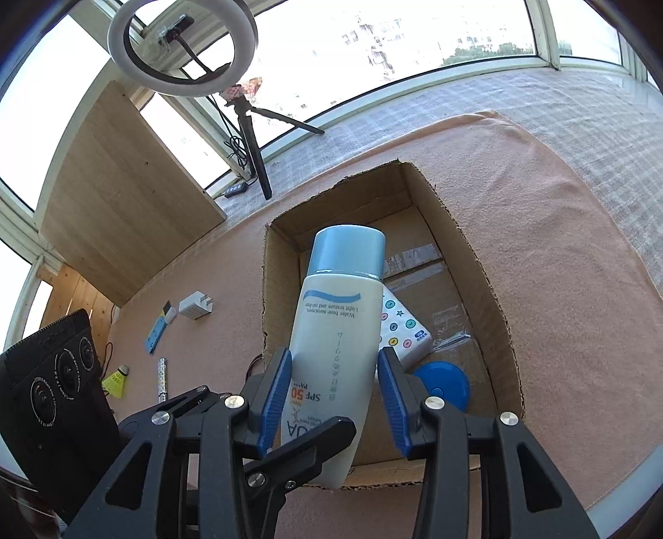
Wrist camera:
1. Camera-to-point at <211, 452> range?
5.3 centimetres
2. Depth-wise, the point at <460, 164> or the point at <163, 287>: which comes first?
the point at <460, 164>
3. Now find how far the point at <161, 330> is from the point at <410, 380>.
48.4 centimetres
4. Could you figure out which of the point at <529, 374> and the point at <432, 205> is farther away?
the point at <432, 205>
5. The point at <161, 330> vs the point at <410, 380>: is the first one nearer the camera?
no
